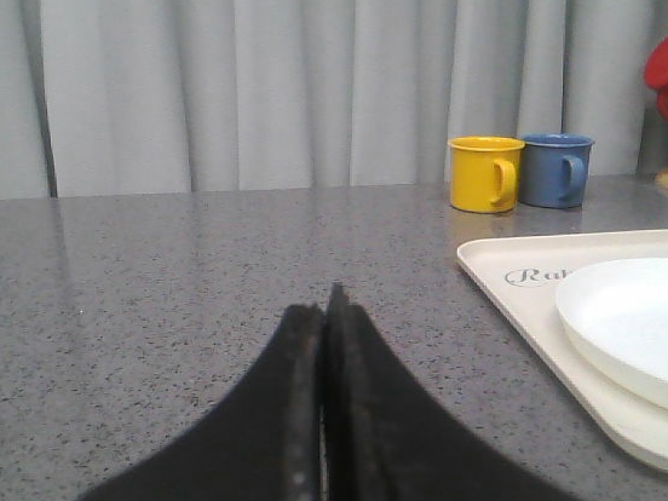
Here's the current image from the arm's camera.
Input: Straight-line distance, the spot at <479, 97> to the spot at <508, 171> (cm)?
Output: roughly 17.5cm
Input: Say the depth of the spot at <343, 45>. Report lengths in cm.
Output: roughly 67.6cm
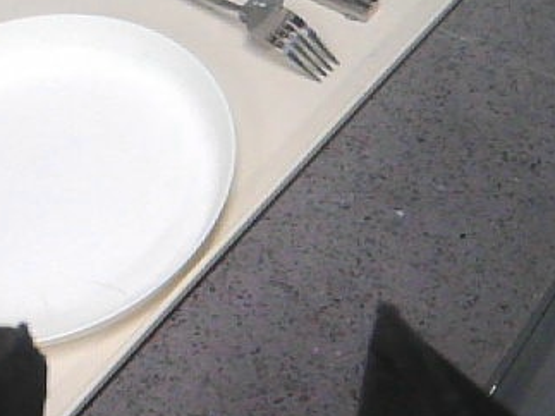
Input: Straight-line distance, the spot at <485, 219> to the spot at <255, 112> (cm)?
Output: roughly 11.6cm
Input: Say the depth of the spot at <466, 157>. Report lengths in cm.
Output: roughly 38.6cm
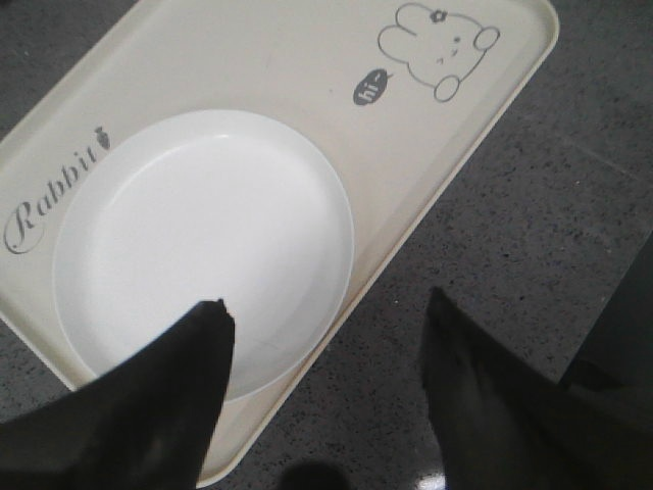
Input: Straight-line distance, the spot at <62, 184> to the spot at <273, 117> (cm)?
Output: roughly 15.2cm
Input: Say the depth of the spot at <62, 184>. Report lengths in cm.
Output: roughly 34.6cm
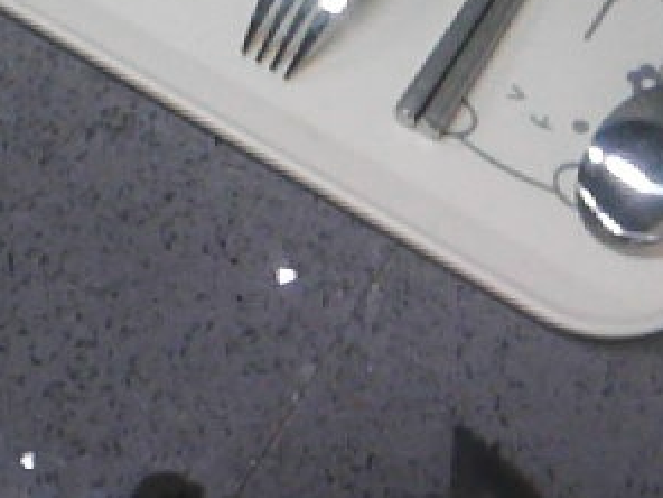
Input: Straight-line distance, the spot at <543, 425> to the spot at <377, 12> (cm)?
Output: roughly 12.4cm
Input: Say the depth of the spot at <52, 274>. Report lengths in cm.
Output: roughly 28.9cm
